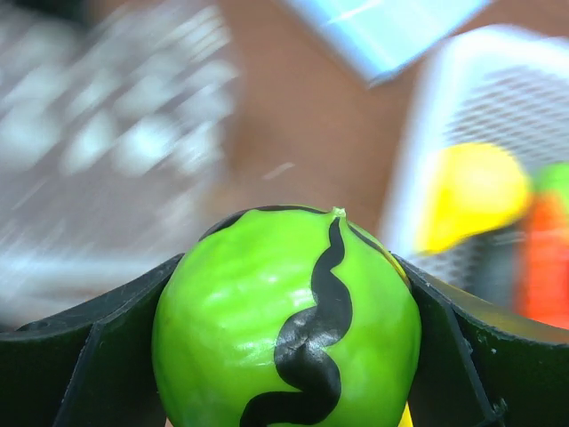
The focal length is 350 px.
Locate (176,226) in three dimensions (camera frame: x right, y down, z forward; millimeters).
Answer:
(-96, 6, 293)

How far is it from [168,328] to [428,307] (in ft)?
0.236

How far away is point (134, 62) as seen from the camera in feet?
1.033

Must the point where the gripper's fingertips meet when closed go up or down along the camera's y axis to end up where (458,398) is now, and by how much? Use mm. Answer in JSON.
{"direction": "down", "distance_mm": 25}

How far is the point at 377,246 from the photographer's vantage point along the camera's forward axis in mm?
103

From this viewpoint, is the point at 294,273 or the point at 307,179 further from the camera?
the point at 307,179

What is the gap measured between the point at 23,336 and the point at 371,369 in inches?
2.77

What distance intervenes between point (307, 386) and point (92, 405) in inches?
1.81

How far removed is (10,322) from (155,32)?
0.903 ft

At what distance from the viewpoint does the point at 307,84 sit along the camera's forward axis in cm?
32.8

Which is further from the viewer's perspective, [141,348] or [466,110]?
[466,110]

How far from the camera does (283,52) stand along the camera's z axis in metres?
0.331

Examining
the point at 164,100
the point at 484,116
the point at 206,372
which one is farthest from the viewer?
the point at 164,100

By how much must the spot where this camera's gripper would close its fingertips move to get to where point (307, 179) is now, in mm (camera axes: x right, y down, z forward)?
(15, -53, 161)

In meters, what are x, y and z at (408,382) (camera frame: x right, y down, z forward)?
(0.031, 0.043, 0.092)

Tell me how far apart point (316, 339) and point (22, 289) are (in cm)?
29.3

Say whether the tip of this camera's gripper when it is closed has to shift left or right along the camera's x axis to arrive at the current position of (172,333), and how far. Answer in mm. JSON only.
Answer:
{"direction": "left", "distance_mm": 28}

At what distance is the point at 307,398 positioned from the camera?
0.251ft

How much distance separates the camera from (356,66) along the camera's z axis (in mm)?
336

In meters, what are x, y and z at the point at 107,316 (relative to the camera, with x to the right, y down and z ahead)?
(-0.044, 0.023, 0.082)

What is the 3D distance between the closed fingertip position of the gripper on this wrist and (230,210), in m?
0.160

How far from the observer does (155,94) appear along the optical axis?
311 millimetres

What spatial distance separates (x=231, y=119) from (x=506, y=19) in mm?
309

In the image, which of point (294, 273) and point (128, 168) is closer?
point (294, 273)

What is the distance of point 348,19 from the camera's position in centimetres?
33.4

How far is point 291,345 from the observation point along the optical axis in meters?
0.078

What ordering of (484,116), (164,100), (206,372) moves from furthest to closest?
(164,100) → (484,116) → (206,372)
